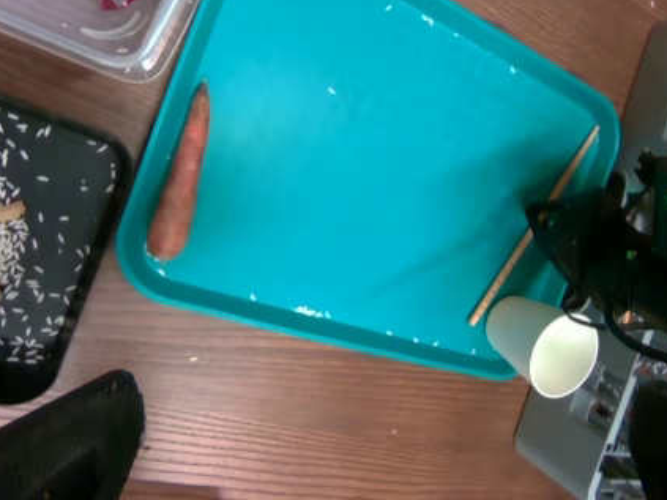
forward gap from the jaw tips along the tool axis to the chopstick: 14 in.
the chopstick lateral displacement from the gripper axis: 4 in to the right.
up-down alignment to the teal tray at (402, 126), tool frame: 2 in down.
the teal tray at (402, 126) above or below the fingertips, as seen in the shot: Above.
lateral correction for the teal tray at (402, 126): Right.
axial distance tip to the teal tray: 14 in.
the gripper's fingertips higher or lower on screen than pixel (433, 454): Higher.
